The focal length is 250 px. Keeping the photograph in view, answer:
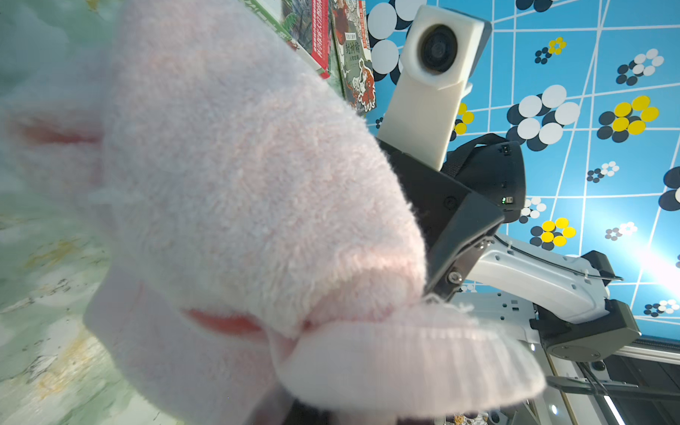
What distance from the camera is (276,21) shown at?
0.293 m

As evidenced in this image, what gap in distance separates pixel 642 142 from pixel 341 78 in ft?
2.216

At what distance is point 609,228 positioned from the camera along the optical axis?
1.920 ft

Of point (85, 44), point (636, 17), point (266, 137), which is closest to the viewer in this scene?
point (266, 137)

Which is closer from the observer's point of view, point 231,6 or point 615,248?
point 231,6

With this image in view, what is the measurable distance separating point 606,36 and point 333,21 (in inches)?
22.60

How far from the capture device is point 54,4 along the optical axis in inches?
5.99

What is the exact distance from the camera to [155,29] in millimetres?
61

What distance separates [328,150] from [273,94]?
0.064 ft

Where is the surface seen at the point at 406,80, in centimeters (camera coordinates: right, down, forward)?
(3.9, -7.1, 14.0)

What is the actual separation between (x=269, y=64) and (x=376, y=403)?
83mm

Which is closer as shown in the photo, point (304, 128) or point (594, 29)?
point (304, 128)

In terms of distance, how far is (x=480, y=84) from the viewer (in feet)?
1.966

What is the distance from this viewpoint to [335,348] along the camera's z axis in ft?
0.212

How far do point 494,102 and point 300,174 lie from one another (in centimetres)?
71.1

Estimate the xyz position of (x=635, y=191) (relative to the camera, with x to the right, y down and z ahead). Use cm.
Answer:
(68.3, -4.5, 54.5)

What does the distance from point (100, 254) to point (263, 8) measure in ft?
0.875

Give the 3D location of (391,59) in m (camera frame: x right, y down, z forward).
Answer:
(0.139, -0.388, 0.660)

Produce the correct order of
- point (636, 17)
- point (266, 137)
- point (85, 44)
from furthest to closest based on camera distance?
point (636, 17) → point (85, 44) → point (266, 137)

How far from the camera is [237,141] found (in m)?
0.060

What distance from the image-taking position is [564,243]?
0.633 metres

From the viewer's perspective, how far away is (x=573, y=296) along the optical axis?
284mm

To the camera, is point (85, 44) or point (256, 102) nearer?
point (256, 102)
